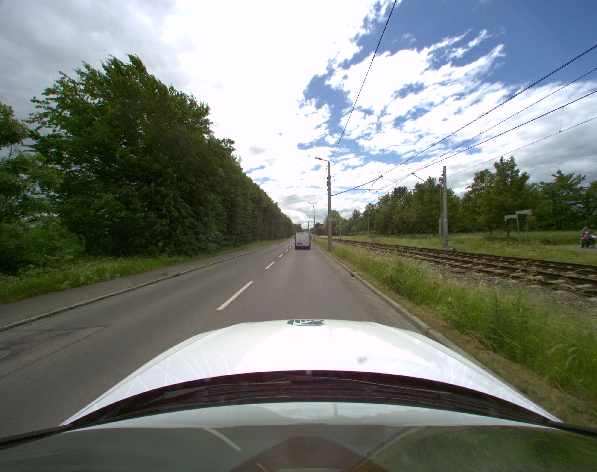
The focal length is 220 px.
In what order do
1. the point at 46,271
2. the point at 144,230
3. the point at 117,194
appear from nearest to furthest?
the point at 46,271, the point at 117,194, the point at 144,230

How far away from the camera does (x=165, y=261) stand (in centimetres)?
1215

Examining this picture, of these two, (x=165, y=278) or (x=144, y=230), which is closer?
(x=165, y=278)

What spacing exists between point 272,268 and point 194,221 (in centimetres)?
1013

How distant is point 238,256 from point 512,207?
94.3 ft

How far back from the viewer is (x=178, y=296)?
5992 mm

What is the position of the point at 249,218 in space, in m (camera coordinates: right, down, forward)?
(-9.01, -2.72, 37.63)

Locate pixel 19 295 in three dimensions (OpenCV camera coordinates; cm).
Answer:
(-733, 155, 577)

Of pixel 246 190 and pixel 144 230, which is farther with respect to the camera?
pixel 246 190

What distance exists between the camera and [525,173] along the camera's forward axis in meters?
22.9

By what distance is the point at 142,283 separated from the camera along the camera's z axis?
25.7 feet

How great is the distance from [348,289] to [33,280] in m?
8.72

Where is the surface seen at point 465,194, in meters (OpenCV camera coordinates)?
(27.24, -6.59, 37.38)

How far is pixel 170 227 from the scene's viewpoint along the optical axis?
49.7ft

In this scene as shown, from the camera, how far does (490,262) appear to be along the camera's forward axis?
440 inches

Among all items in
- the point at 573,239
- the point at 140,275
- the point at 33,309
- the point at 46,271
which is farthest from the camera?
the point at 573,239

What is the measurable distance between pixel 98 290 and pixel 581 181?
69.3m

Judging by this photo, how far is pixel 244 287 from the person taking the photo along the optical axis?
22.5 feet

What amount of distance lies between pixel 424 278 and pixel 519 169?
29.3 meters

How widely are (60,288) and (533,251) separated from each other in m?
24.7

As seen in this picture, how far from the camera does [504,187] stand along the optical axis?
79.3 feet

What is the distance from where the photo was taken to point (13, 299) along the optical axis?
566cm

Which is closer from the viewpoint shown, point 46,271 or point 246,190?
point 46,271
